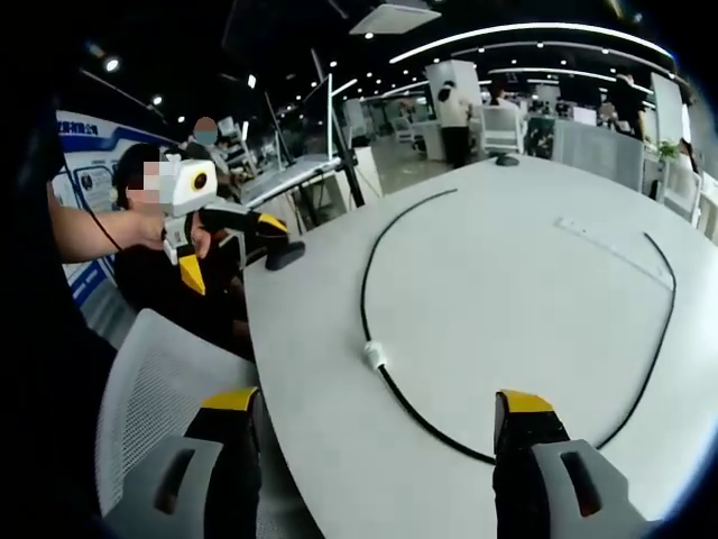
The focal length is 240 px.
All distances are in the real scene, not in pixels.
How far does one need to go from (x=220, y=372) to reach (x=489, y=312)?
14.76 inches

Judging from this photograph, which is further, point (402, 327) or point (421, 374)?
point (402, 327)

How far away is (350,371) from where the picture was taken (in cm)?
25.2

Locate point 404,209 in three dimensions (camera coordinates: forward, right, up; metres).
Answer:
(0.563, 0.084, 0.171)

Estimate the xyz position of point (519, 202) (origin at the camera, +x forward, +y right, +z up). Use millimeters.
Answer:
(466, 358, 183)

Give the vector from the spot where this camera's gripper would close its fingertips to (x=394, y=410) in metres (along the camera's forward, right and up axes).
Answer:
(0.078, 0.019, -0.065)

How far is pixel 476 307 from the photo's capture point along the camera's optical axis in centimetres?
27.7

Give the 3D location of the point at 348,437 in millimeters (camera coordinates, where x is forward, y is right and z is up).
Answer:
(190, -21, -151)

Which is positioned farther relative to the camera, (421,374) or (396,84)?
(396,84)

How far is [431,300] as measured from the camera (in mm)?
307

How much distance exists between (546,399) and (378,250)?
35.8cm

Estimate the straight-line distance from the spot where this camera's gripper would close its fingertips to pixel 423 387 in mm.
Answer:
112

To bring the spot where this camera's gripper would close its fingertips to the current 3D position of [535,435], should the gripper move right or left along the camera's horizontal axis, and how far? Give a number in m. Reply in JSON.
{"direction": "right", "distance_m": 0.056}

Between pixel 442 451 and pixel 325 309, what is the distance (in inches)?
9.83

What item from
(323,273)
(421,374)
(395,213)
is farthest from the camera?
(395,213)

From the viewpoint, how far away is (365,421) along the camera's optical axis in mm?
200

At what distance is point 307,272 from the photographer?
0.44 metres

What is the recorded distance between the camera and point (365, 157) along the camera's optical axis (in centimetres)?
178.4

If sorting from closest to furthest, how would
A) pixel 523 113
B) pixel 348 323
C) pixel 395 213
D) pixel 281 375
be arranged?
pixel 281 375
pixel 348 323
pixel 395 213
pixel 523 113

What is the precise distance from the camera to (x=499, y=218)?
1.403ft

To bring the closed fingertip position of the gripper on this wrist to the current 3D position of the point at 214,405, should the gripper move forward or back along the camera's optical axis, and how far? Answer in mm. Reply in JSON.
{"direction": "back", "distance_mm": 47}

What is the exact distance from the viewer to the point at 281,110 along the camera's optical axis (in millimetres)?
3505

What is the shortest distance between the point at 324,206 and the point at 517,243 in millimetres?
2264

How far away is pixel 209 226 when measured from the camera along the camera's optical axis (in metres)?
0.27

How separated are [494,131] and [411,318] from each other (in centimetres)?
273.6

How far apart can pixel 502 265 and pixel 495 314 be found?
102 millimetres

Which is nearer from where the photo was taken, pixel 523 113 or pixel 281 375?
pixel 281 375
